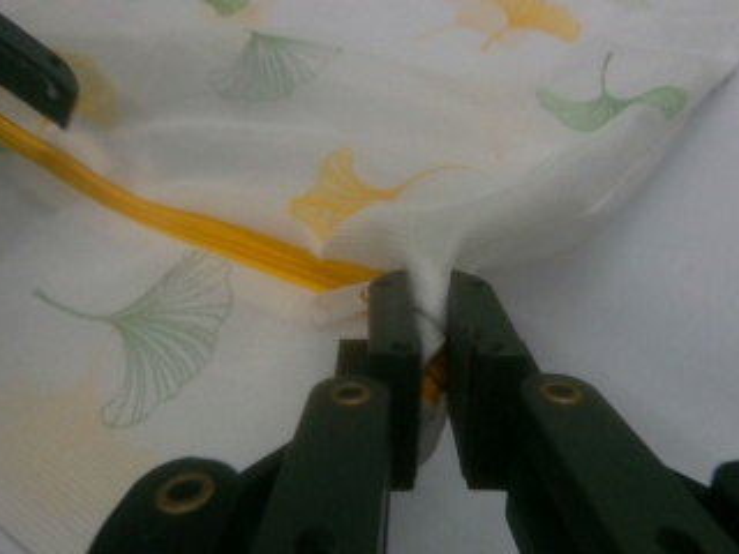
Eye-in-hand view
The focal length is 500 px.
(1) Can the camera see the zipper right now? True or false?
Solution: true
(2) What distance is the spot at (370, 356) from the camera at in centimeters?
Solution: roughly 7.8 centimeters
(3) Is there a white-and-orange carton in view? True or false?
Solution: false
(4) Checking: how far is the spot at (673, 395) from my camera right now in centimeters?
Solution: roughly 15.7 centimeters
